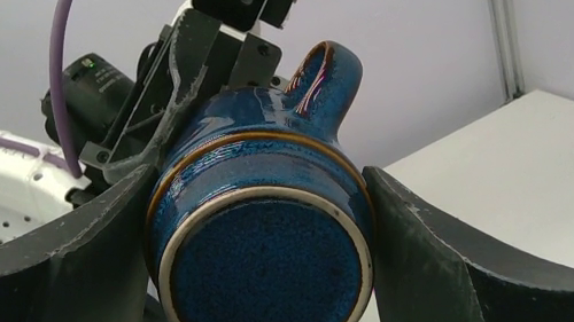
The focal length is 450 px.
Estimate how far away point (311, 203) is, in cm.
9.8
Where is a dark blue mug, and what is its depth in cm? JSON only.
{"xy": [261, 220], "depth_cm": 9.8}
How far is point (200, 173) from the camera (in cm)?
10.6
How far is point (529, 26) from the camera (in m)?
0.821
